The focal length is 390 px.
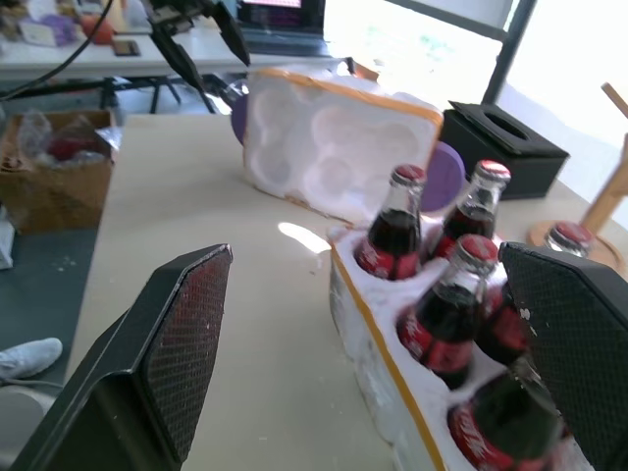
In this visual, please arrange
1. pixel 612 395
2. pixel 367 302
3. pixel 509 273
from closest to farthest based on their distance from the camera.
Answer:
pixel 612 395 → pixel 509 273 → pixel 367 302

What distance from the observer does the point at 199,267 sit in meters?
0.080

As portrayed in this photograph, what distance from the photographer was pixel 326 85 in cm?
45.7

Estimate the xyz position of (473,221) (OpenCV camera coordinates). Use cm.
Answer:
(14.8, -1.2, 35.1)

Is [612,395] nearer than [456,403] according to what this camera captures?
Yes

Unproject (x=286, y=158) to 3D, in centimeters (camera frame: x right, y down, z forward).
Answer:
(-3.4, -10.4, 52.9)

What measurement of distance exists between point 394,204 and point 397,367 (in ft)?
0.419

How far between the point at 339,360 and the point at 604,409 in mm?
329

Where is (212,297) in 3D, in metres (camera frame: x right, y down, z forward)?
(-0.022, 0.014, 0.086)

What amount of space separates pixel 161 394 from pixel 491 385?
213 mm

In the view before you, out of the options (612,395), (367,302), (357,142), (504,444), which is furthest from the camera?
(357,142)

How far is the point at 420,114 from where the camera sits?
1.428ft

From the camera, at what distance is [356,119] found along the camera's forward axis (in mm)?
464

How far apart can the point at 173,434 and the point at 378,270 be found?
28.0 centimetres

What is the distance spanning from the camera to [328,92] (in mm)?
460

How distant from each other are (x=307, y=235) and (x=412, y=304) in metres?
0.265

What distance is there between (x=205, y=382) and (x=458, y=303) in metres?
0.209

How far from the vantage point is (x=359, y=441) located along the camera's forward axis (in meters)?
0.321

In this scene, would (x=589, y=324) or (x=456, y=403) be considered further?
(x=456, y=403)

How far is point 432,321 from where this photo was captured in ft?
0.863

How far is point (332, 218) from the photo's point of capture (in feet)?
1.860

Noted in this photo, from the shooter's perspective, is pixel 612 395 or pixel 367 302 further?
pixel 367 302

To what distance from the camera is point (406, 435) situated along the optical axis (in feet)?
0.850
